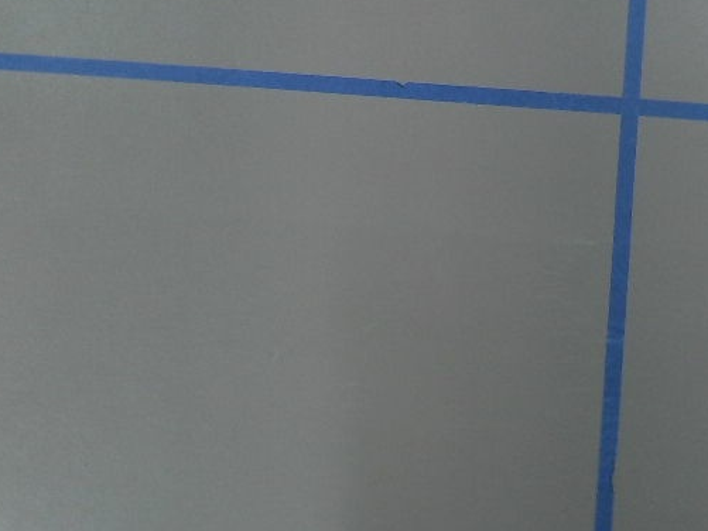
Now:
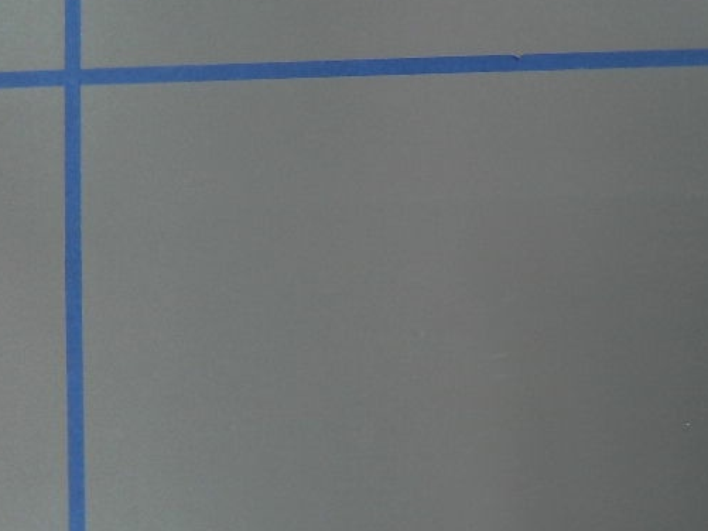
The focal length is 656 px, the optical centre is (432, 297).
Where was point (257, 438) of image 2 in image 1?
[99, 444]
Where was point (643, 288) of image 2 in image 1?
[504, 330]
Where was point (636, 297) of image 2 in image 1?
[496, 338]
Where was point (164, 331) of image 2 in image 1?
[16, 325]
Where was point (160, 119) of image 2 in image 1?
[34, 109]
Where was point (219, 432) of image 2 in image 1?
[61, 434]
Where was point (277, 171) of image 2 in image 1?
[147, 174]
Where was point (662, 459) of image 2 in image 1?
[505, 505]
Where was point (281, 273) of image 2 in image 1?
[141, 278]
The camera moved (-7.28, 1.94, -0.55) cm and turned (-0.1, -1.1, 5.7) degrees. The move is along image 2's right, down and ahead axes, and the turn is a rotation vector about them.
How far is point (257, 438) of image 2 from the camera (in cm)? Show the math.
Match in image 1: (99, 444)
Lens distortion: small
Corrected for the turn = (99, 444) rotated by (0.1, 1.1, -5.7) degrees = (131, 473)
Shift in x = 131 − 257 = -126 px
Pixels from centre = 131 − 432 = -301 px
Depth = (focal length × move right − pixels from centre × move ahead) ÷ shift = (656 × (-7.28) − (-301) × (-0.55)) ÷ (-126) = (-4775.68 − 165.55) ÷ (-126) = -4941.23 ÷ (-126) = 39.2 cm
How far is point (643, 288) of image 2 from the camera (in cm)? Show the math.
Match in image 1: (504, 330)
Lens distortion: small
Corrected for the turn = (504, 330) rotated by (0.1, 1.1, -5.7) degrees = (520, 321)
Shift in x = 520 − 643 = -123 px
Pixels from centre = 520 − 432 = 88 px
Depth = (focal length × move right − pixels from centre × move ahead) ÷ shift = (656 × (-7.28) − 88 × (-0.55)) ÷ (-123) = (-4775.68 − (-48.4)) ÷ (-123) = -4727.28 ÷ (-123) = 38.4 cm
